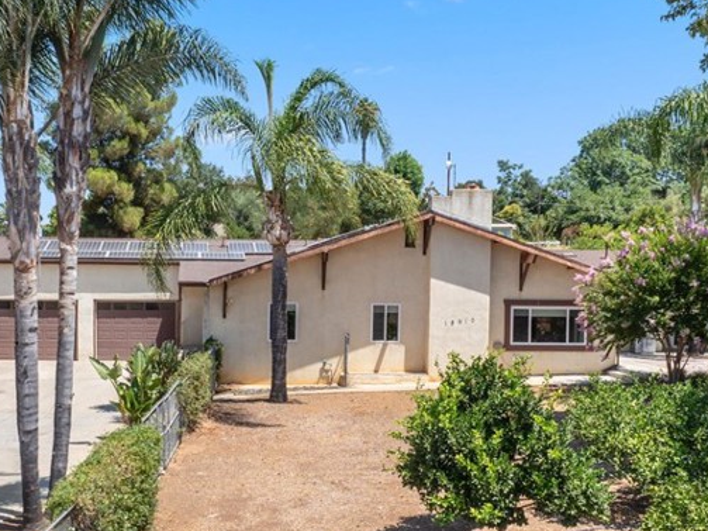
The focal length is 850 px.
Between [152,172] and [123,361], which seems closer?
[123,361]

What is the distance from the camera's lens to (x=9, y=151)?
39.9 feet

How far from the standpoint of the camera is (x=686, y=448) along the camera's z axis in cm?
1092

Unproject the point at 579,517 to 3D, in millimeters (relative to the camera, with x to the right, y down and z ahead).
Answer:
(2521, 2834, 9492)

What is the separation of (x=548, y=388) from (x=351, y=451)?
635cm

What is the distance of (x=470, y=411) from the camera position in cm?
989

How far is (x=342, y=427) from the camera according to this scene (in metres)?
18.6

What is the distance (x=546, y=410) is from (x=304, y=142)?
10.9 meters

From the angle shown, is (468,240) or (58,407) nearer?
(58,407)

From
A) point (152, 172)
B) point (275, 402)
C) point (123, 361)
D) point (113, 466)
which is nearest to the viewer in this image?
point (113, 466)

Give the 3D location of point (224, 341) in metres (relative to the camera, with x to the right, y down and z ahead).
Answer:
(-3.87, 2.28, 24.98)

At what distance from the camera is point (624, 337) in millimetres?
20094

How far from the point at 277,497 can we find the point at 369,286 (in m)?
13.0

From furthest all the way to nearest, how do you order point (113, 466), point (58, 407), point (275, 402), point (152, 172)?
1. point (152, 172)
2. point (275, 402)
3. point (58, 407)
4. point (113, 466)

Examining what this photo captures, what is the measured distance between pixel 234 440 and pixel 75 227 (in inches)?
259

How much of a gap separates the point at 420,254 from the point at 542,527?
15057 mm

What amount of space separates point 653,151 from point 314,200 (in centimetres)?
875

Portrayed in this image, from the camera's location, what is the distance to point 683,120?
2128cm

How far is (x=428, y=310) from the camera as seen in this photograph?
1003 inches

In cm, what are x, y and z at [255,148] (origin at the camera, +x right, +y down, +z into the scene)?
(-230, -270, 1972)

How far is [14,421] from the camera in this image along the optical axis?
2027 centimetres

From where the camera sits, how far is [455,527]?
11049 millimetres

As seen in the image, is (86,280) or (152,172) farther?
(152,172)
